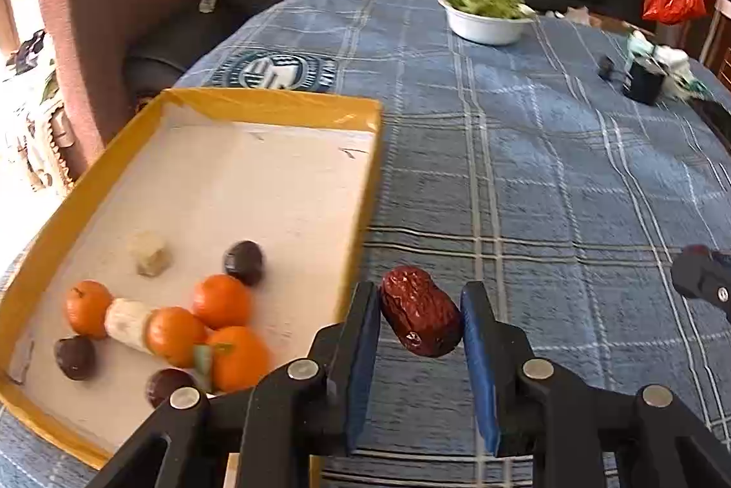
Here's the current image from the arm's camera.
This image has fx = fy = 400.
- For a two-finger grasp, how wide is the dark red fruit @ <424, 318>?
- Best guess: 19 mm.
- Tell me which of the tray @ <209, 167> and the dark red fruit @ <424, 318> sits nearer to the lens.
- The dark red fruit is closer to the camera.
